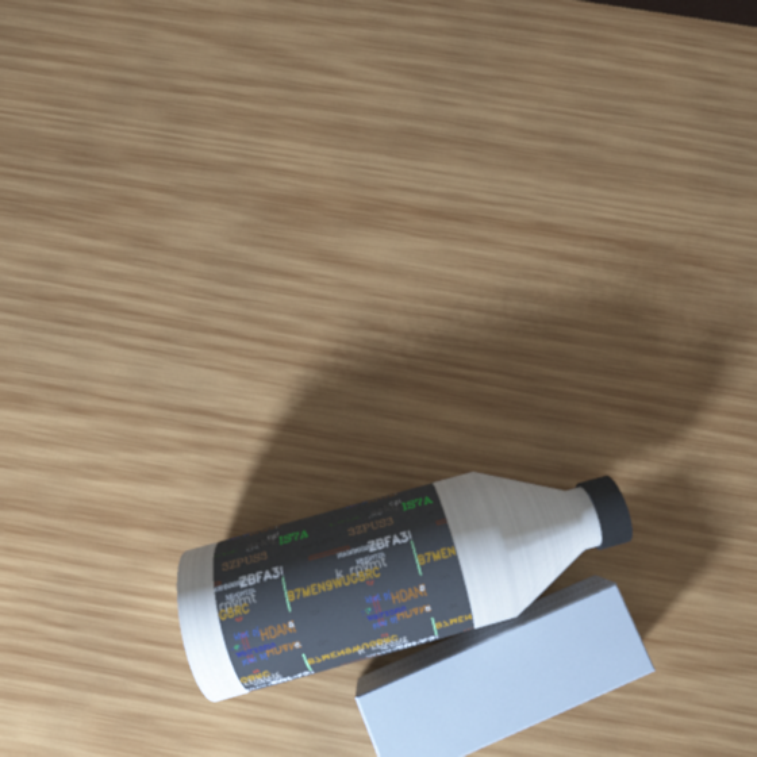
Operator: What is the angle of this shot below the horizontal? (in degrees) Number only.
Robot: 81
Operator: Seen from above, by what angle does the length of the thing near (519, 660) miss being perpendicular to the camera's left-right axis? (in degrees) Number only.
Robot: 71
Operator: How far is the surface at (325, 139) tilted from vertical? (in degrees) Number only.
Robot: 90
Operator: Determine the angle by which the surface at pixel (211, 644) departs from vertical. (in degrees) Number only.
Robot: 80
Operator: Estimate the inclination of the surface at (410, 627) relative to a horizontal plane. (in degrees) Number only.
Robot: 42
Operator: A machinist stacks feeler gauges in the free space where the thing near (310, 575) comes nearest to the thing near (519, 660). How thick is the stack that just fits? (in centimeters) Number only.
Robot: 0.4
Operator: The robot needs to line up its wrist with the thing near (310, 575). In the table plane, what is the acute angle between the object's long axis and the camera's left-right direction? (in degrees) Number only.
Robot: 15
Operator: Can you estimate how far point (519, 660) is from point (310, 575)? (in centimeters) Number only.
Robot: 9.9
